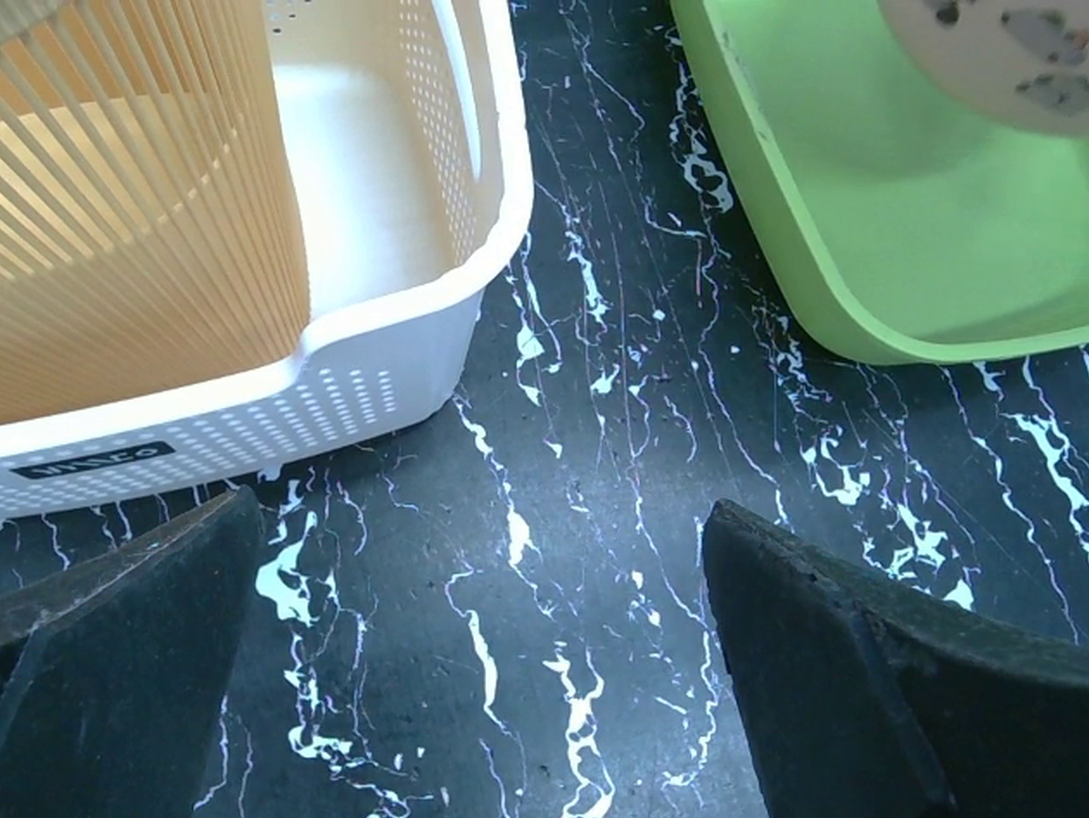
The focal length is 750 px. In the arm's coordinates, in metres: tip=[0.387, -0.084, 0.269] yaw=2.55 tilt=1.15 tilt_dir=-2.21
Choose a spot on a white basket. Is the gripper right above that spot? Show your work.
White basket: at (408, 327)
Going straight down, the gripper lands at: (440, 590)
Offset right in the image ≈ -0.017 m
Offset up in the image ≈ 0.070 m
Image right, in the arm's axes = (cos(yaw), sin(yaw)) = (cos(2.55), sin(2.55)) = (-0.830, 0.558)
Image up, in the arm's axes = (-sin(yaw), cos(yaw)) = (-0.558, -0.830)
Move = offset right * image right + offset up * image up = -0.017 * (-0.830, 0.558) + 0.070 * (-0.558, -0.830) = (-0.025, -0.068) m
New position = tip + move = (0.387, -0.084) + (-0.025, -0.068) = (0.362, -0.152) m
Length of the move = sqrt((-0.025)^2 + (-0.068)^2) = 0.072 m
Lined up (within 0.02 m)? 0.072 >= 0.02, so no
